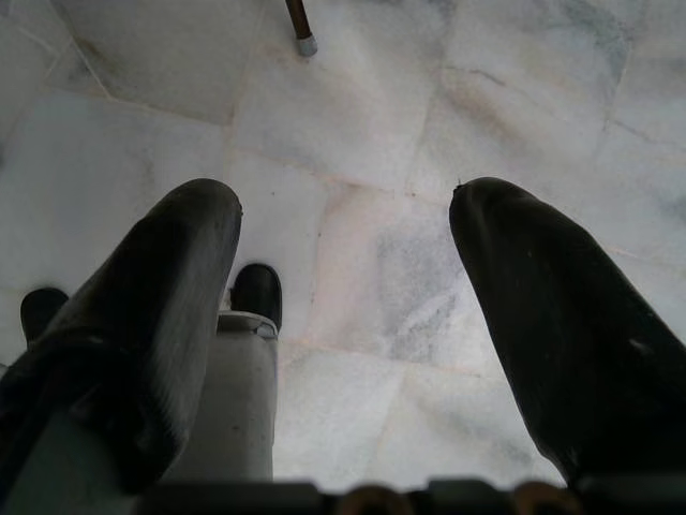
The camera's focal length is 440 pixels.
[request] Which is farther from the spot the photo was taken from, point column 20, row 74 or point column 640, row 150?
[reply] point column 640, row 150
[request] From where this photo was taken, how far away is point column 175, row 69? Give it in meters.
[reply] approximately 0.601 m
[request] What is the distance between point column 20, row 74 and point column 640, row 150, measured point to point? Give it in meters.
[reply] approximately 0.922 m
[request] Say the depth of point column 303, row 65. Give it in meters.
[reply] approximately 0.618 m
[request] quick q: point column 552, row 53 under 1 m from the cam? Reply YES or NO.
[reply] YES
